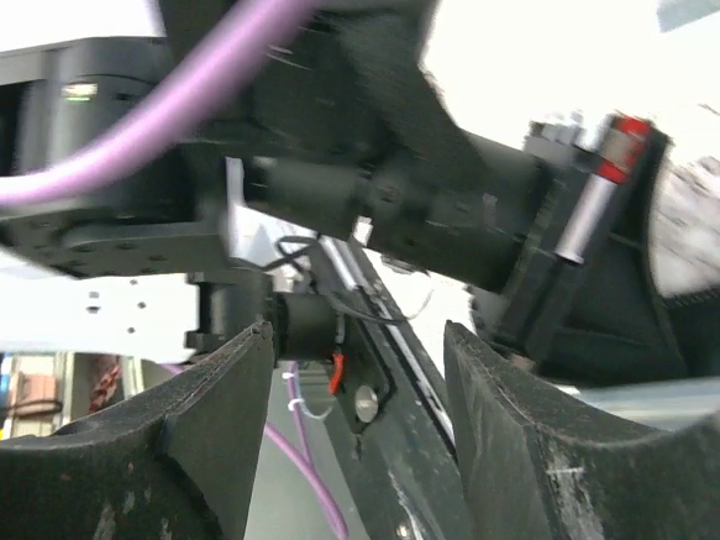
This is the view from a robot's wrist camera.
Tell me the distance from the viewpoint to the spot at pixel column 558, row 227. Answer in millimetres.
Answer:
157 millimetres
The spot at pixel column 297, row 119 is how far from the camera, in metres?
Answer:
0.129 metres
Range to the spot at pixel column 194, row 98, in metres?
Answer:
0.122 metres
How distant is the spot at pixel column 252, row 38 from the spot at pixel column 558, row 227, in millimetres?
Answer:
109 millimetres
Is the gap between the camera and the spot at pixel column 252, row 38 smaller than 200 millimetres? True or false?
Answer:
true
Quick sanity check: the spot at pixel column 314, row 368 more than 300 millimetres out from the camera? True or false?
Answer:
true
